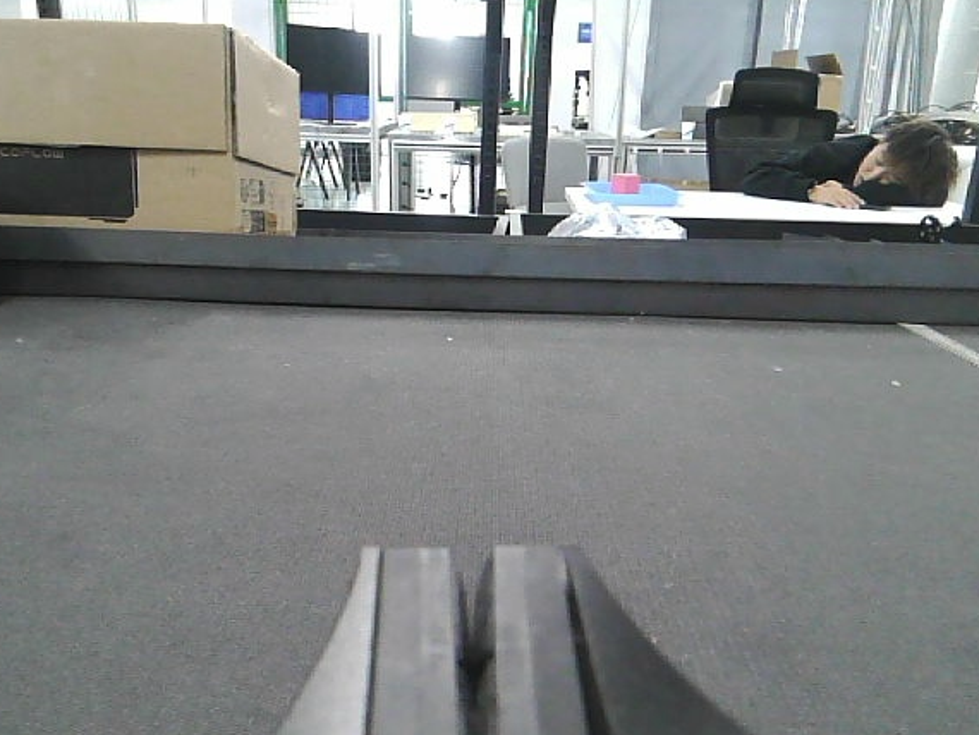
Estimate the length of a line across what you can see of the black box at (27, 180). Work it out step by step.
Real size ~ 7.3 cm
Edge pixels: (26, 213), (29, 144)
Size in pixels = sqrt((29 - 26)**2 + (213 - 144)**2) = 69 px
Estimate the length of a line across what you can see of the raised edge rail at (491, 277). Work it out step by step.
Real size ~ 7.9 cm
Edge pixels: (490, 310), (493, 237)
Size in pixels = sqrt((493 - 490)**2 + (310 - 237)**2) = 73 px
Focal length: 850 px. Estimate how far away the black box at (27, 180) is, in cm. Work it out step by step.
Distance from the camera = focal length * real size / size in pixels = 850 * 7.3 / 69 = 89.9 cm
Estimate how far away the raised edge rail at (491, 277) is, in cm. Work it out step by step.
Distance from the camera = focal length * real size / size in pixels = 850 * 7.9 / 73 = 92.0 cm
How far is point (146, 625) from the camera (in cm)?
38.0
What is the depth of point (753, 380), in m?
0.72
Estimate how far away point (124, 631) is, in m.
0.38
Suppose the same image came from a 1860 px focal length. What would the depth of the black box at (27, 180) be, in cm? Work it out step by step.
Distance from the camera = focal length * real size / size in pixels = 1860 * 7.3 / 69 = 196.8 cm
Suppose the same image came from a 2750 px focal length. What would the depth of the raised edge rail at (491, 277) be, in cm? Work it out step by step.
Distance from the camera = focal length * real size / size in pixels = 2750 * 7.9 / 73 = 297.6 cm
